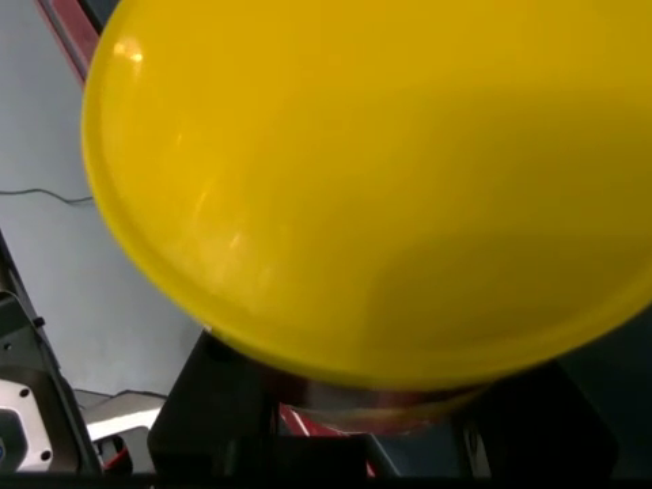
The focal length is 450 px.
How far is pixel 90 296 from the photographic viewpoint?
4.069ft

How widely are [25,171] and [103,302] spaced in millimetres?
557

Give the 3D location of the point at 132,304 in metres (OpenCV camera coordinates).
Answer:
(-0.536, 0.167, 1.222)

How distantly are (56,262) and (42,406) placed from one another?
3.477 ft

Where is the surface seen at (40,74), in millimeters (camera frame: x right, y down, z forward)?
(-1030, -615, 1575)

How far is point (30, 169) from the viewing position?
55.73 inches

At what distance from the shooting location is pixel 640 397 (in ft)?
0.889

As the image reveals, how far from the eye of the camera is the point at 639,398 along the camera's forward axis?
0.887 ft

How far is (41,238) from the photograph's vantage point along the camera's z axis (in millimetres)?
1319

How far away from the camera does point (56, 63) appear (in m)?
1.596

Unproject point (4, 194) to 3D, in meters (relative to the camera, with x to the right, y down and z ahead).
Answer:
(-1.015, -0.157, 1.380)

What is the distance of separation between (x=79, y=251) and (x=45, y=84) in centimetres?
69.6

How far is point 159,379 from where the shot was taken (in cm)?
113.2

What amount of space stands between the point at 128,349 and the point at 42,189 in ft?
2.044

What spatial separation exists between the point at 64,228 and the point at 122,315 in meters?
0.358

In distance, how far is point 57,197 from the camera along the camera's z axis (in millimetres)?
1371

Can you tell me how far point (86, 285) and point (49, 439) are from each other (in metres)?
0.995

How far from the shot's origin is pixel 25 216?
134.9 cm
